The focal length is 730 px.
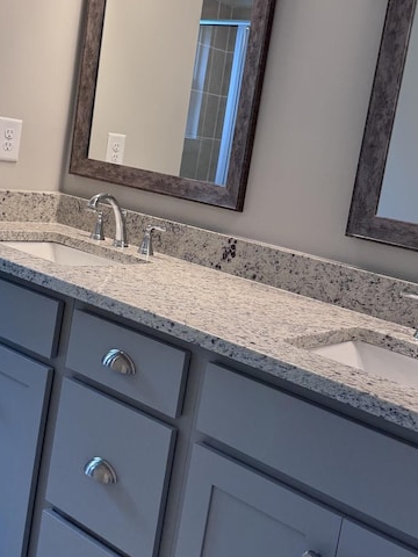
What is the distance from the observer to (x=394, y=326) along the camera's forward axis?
1.53m

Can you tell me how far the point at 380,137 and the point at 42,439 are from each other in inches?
37.9

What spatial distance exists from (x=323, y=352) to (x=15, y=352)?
67 centimetres

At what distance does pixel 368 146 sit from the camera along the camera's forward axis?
1577mm

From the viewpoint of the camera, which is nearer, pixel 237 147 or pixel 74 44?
pixel 237 147

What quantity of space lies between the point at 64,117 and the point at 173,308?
1.05 m

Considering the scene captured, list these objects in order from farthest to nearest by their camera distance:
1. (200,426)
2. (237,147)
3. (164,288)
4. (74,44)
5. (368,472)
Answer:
1. (74,44)
2. (237,147)
3. (164,288)
4. (200,426)
5. (368,472)

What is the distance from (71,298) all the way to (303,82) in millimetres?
743

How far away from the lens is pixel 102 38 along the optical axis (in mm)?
2094

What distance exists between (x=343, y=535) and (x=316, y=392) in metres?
0.20

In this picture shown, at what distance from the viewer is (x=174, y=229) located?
6.35 feet

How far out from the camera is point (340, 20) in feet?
5.34

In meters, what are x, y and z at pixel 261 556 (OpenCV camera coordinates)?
(0.08, 0.44, 1.18)

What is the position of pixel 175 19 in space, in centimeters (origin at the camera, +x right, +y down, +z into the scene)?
(-9, -71, 194)

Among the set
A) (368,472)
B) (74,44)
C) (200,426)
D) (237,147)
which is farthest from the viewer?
(74,44)

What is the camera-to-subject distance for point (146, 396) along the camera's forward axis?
133cm

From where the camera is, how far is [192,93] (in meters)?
1.90

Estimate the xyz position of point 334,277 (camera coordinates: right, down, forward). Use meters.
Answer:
(0.28, 0.00, 1.65)

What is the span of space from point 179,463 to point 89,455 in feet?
0.75

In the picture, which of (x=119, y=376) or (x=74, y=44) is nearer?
(x=119, y=376)

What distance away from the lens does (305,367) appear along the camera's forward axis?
109 centimetres

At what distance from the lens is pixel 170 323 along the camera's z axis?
4.14ft

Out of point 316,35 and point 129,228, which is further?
point 129,228
